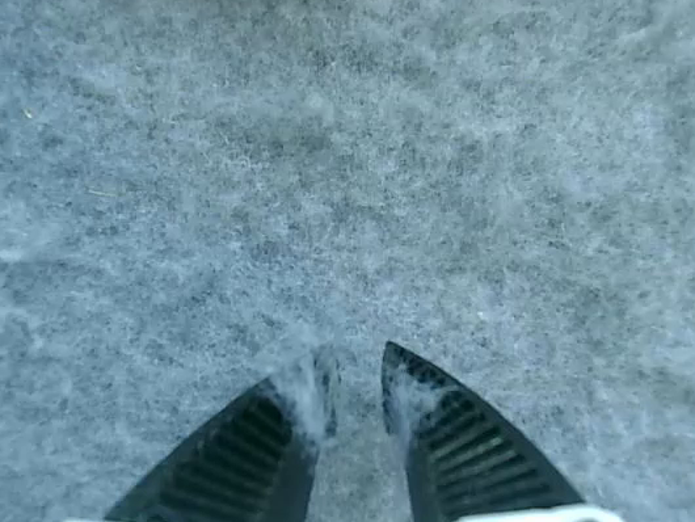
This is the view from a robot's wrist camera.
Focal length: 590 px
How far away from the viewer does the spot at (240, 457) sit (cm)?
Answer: From where the picture was taken, the spot at (240, 457) is about 9.3 cm away.
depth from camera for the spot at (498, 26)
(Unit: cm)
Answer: The photo places the spot at (498, 26) at a depth of 13.6 cm.
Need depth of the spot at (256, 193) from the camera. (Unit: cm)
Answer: The camera sees the spot at (256, 193) at a depth of 13.5 cm.
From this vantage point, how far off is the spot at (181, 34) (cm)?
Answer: The photo places the spot at (181, 34) at a depth of 13.7 cm.
